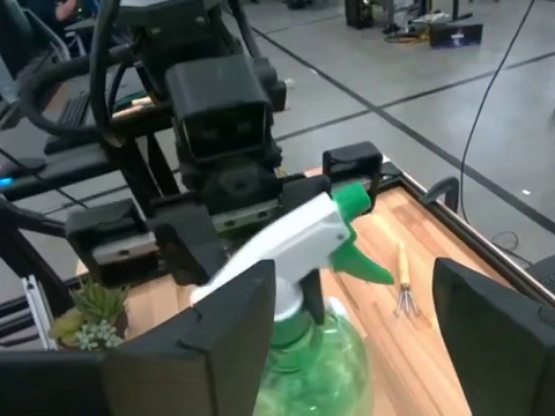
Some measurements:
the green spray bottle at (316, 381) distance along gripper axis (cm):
6
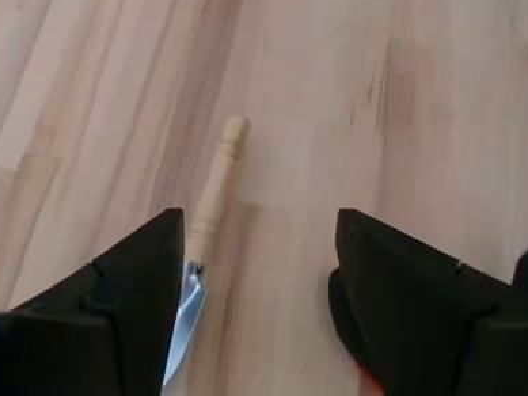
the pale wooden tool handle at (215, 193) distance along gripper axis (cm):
15
